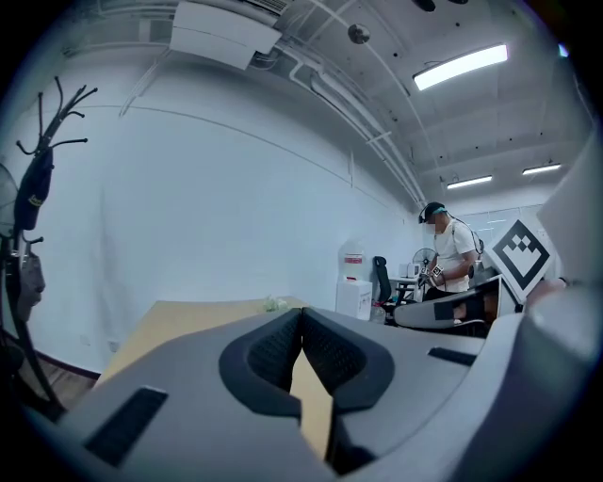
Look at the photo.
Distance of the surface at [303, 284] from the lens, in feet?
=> 4.7 feet
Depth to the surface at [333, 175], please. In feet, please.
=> 6.0 feet
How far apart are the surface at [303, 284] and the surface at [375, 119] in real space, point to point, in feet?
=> 7.9 feet
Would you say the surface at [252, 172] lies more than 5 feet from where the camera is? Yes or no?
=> no
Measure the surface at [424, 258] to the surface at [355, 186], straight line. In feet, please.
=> 13.6 feet
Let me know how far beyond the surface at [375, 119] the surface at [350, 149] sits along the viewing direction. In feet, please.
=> 2.4 feet
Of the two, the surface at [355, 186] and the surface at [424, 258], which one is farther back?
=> the surface at [424, 258]
